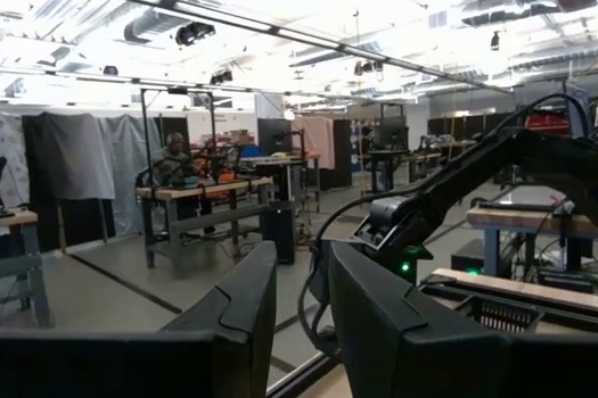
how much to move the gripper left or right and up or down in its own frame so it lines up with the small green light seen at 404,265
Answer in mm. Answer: 151 millimeters to the right / 178 millimeters down
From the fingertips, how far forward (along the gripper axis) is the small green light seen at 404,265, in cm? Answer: ~29.8 centimeters
